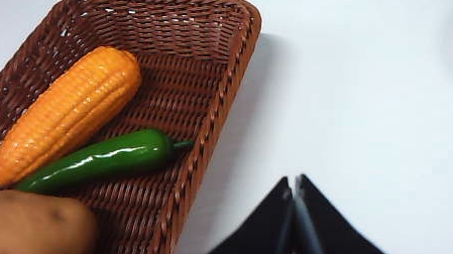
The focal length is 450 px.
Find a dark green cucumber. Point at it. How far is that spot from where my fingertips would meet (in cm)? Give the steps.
Where the fingertips would meet: pixel (298, 209), depth ≈ 12.3 cm
Dark green cucumber: pixel (100, 158), depth ≈ 33.1 cm
Forward = object depth − fingertip depth = 33.1 − 12.3 = 20.8 cm
Right of the fingertips ≈ -14.2 cm
Down from the fingertips ≈ 1.3 cm
Distance = √(forward² + right² + down²) = √(20.8² + (-14.2)² + 1.3²) = 25.2 cm
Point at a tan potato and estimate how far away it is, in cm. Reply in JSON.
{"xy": [19, 238], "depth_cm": 26.4}
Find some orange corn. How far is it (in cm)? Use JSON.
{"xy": [68, 113], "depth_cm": 34.5}
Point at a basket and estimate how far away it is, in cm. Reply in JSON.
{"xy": [201, 22], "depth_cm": 41.5}
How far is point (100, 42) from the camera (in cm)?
44.6
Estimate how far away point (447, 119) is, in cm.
38.4
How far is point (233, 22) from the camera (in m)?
0.402
